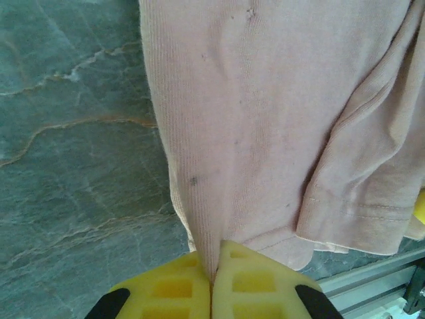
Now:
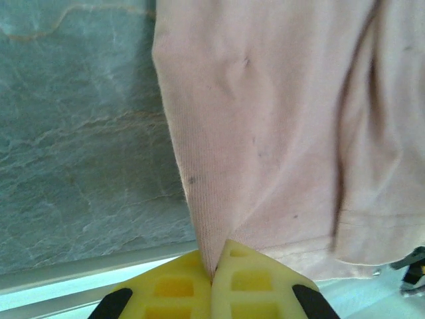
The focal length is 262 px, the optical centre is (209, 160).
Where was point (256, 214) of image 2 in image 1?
hidden
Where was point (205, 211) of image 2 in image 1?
moved
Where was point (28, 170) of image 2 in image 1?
[0, 294]
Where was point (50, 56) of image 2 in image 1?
[18, 182]
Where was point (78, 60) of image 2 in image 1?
[51, 180]
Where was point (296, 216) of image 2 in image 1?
hidden
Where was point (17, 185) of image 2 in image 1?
out of view
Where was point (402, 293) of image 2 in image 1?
out of view
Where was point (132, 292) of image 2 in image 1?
on the gripper
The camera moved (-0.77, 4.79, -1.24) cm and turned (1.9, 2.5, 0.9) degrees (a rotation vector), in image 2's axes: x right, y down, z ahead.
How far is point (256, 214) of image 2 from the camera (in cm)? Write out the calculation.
Same point in image 1: hidden, so can't triangulate
Estimated depth ≈ 15.5 cm
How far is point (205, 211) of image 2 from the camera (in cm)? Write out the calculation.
Same point in image 1: it moved, so can't triangulate
Estimated depth ≈ 8.7 cm
